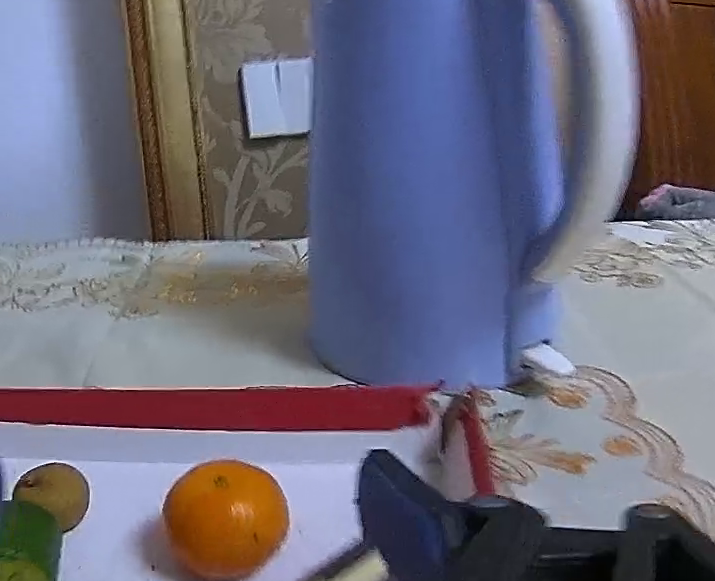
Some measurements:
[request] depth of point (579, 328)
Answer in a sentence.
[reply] The range from the camera to point (579, 328) is 457 millimetres.
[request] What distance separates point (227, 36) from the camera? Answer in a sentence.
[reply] From the look of it, point (227, 36) is 858 millimetres from the camera.
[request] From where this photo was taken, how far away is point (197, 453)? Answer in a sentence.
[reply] The image puts point (197, 453) at a depth of 317 millimetres.
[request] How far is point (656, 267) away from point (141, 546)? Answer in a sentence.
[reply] As the crow flies, point (656, 267) to point (141, 546) is 439 millimetres.
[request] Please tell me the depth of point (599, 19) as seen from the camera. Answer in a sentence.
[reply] Relative to the camera, point (599, 19) sits at a depth of 293 millimetres.
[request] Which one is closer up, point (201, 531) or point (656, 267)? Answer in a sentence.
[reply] Of point (201, 531) and point (656, 267), the shallower in depth is point (201, 531).
